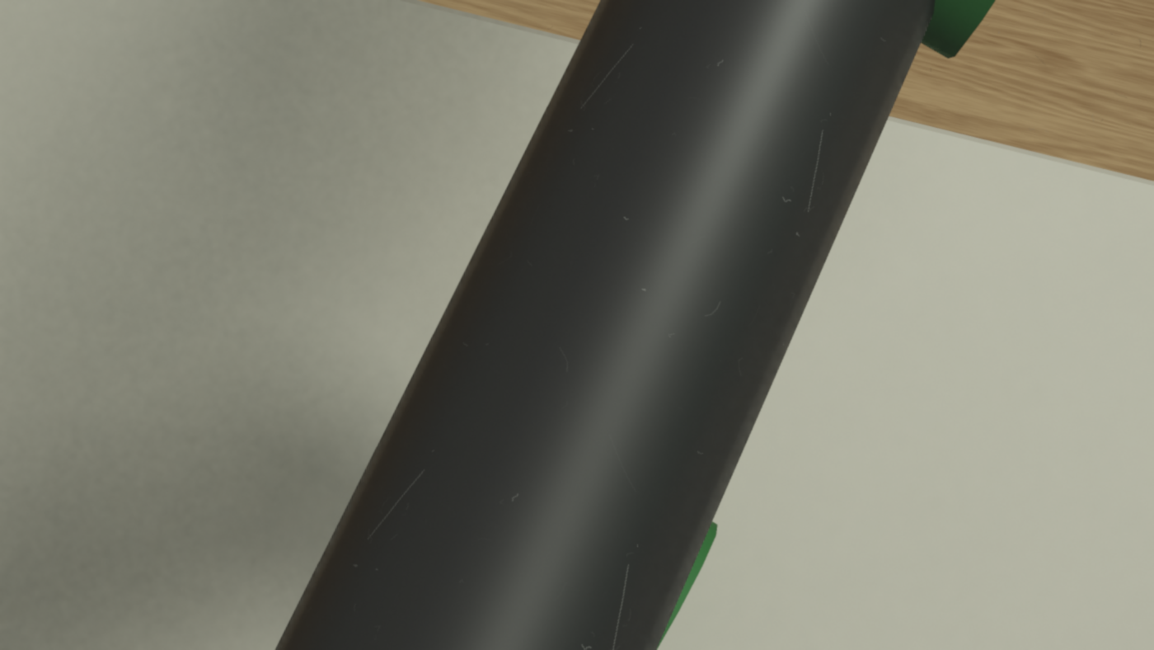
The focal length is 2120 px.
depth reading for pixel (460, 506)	10.3 inches.
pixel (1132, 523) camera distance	27.5 inches.
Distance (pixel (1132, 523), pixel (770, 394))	5.0 inches.
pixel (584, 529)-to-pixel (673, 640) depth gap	16.9 inches.
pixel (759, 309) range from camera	11.0 inches.
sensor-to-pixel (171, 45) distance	27.8 inches.
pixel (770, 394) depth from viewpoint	27.6 inches.
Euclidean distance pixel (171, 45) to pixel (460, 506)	18.7 inches.
